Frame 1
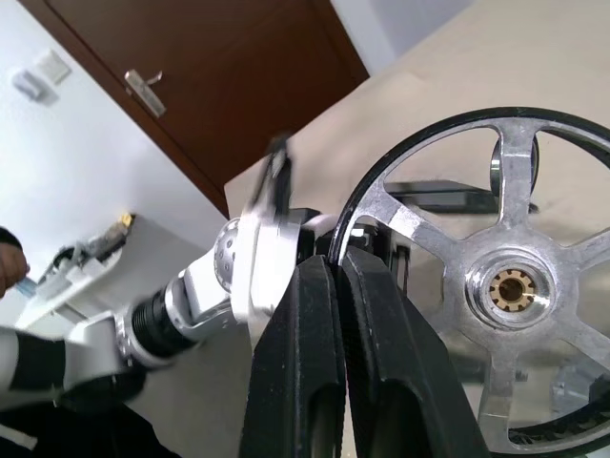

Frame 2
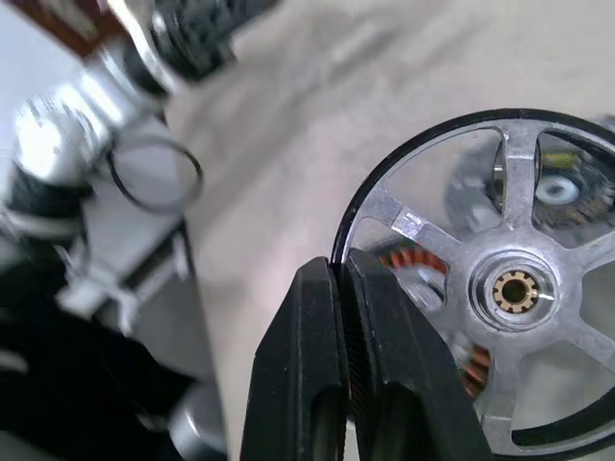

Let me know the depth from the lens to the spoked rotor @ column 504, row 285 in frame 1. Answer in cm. It's 9.7 centimetres away.
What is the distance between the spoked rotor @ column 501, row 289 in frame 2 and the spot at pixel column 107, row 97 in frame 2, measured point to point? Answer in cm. That's roughly 28.8 centimetres.
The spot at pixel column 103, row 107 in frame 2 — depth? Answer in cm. Maybe 27.6 centimetres.
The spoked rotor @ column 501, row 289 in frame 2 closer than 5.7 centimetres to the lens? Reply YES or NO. NO.
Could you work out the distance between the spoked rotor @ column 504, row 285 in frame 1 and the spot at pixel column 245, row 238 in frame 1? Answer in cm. That's roughly 9.8 centimetres.
